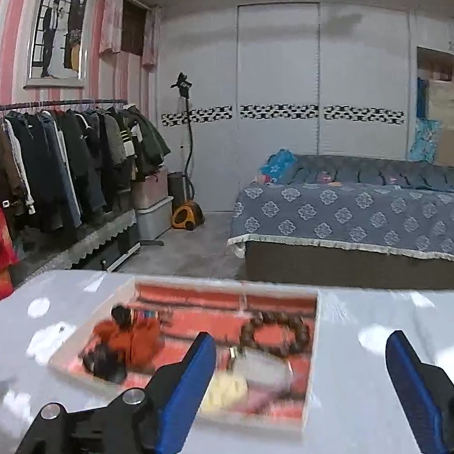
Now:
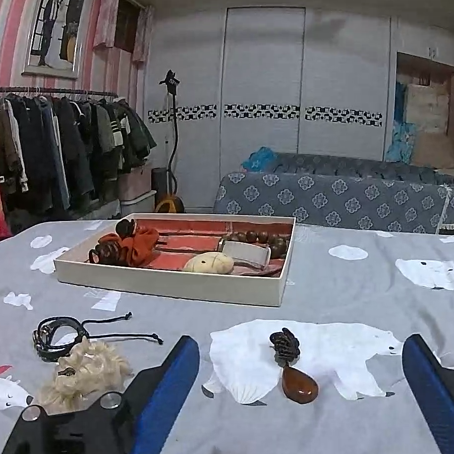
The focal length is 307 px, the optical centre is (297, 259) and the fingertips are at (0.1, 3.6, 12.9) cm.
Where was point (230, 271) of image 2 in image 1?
[243, 403]
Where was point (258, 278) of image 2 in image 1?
[277, 414]
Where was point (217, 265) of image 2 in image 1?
[228, 402]
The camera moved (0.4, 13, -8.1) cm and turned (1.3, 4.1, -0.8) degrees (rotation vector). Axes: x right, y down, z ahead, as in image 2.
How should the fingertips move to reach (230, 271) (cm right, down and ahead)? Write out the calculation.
In image 1: (243, 403)
Lens distortion: too large to triangulate
Estimated depth ≈ 34.1 cm
Right of the camera ≈ -7.6 cm
Down from the camera ≈ 1.3 cm
From the fingertips = (right, down, depth) - fingertips = (-7.6, 1.3, 34.1) - (0.1, 3.6, 12.9) = (-7.7, -2.3, 21.2) cm
Would the fingertips close on that exact spot? no
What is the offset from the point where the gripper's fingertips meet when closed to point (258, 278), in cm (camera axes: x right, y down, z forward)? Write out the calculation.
In image 1: (277, 414)
Lens distortion: too large to triangulate
Estimated depth ≈ 31.4 cm
Right of the camera = (x - centre x) · depth / focal length = (258 - 297) · 31.4 / 307 = -4.0 cm
Down from the camera = (y - centre y) · depth / focal length = (278 - 259) · 31.4 / 307 = 1.9 cm
From the fingertips = (right, down, depth) - fingertips = (-4.0, 1.9, 31.4) - (0.1, 3.6, 12.9) = (-4.1, -1.7, 18.5) cm
Would the fingertips close on that exact spot? no
